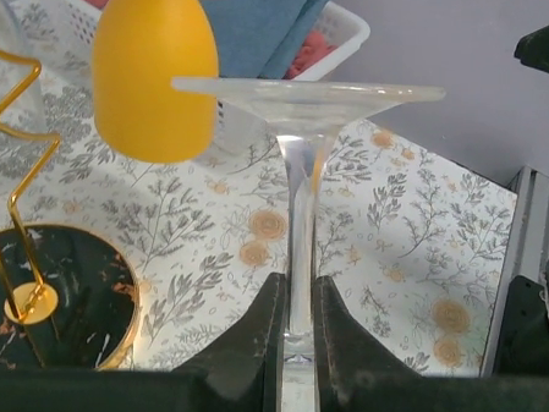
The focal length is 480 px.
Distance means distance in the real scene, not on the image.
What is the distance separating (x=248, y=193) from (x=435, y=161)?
26.2 centimetres

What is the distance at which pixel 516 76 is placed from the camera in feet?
1.912

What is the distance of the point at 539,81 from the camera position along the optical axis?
573 mm

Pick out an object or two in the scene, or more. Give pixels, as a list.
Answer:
- clear wine glass (307, 161)
- yellow glass (154, 64)

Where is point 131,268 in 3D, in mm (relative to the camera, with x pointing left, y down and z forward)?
(118, 52, 400)

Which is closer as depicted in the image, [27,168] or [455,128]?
[27,168]

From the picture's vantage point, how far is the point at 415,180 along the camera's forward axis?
0.579 meters

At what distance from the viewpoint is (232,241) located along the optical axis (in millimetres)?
464

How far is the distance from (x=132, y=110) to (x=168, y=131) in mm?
24

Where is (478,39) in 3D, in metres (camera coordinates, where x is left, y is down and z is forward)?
(-0.254, -0.206, 0.580)

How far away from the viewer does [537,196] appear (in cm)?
60.5

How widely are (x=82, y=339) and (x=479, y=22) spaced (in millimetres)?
549

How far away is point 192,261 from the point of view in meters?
0.440

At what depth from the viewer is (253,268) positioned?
1.466ft

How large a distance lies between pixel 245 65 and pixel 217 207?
15.8 cm

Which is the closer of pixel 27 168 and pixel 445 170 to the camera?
pixel 27 168

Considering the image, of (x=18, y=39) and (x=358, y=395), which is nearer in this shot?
(x=358, y=395)

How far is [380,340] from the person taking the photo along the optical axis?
1.378ft
